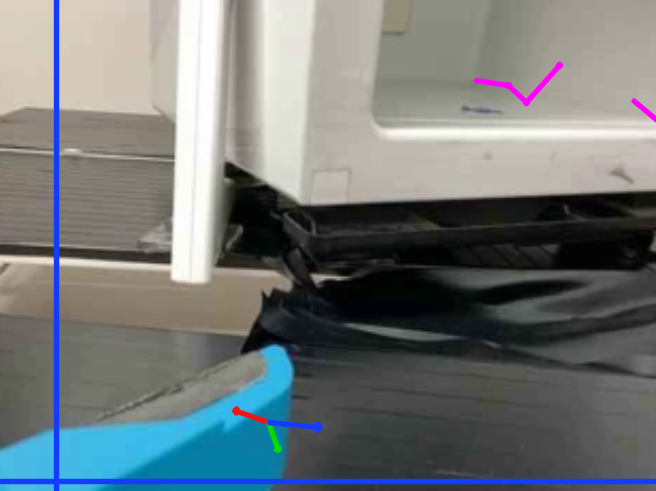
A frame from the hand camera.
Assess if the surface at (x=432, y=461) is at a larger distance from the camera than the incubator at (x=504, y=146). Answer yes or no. no
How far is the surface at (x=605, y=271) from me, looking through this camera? 373 millimeters
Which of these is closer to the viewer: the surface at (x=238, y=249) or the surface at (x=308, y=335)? the surface at (x=308, y=335)
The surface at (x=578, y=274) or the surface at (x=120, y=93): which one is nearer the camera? the surface at (x=578, y=274)
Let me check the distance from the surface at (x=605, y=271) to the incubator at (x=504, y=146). 101 millimeters
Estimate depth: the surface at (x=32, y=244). 378 millimeters
